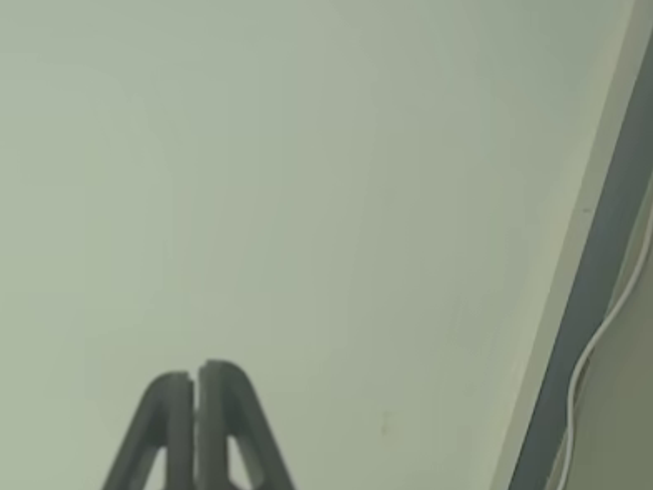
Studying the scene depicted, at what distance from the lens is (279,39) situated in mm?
704

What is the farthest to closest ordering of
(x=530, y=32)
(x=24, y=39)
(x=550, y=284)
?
(x=550, y=284) > (x=530, y=32) > (x=24, y=39)

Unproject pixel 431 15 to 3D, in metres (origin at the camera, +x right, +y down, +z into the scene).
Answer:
(0.083, -0.193, 0.734)

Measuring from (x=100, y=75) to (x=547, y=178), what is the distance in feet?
1.429

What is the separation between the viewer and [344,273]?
82.6 centimetres

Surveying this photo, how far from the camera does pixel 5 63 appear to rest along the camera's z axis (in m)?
0.646

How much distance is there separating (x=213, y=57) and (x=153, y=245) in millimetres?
180

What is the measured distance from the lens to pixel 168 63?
0.685 m

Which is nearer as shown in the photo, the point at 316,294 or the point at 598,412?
the point at 316,294

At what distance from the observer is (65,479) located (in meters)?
0.848

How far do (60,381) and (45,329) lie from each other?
6.4 cm

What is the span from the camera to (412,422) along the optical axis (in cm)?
94.0

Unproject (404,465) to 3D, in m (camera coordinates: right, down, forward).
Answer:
(0.088, 0.257, 0.967)

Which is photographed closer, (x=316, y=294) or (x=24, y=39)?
(x=24, y=39)

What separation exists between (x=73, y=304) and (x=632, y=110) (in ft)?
1.801

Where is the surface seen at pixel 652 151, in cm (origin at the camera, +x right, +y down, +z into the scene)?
(30.0, -8.6, 84.0)

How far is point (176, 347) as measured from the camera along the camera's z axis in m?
0.809

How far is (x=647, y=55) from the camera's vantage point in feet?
2.613

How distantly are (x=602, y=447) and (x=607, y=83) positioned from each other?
0.377 meters

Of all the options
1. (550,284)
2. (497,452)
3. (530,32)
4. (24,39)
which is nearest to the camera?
(24,39)

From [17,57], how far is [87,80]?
0.059 m

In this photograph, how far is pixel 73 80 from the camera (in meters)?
0.668

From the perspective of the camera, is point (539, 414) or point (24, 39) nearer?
point (24, 39)
